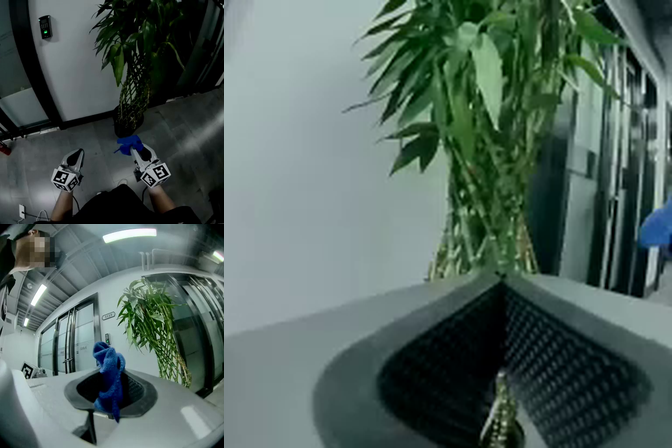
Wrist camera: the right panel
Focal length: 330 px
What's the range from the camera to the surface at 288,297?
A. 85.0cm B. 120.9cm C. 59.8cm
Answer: A.
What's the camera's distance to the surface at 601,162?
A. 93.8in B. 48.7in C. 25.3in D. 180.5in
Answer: A.
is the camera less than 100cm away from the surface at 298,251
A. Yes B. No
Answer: A.
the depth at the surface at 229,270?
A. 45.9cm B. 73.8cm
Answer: B.
